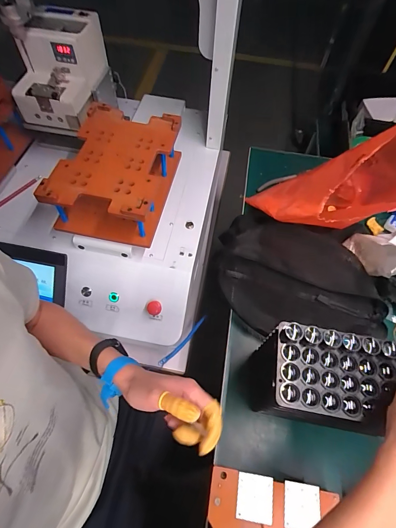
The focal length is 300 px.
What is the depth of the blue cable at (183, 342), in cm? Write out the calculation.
Edge pixels: (206, 316), (158, 366)
Real size ≈ 15.5 cm
Apparent size = √((206 - 158)² + (366 - 316)²) = 69 px
Depth = focal length × real size / apparent size = 300 × 15.5 / 69 = 67.4 cm
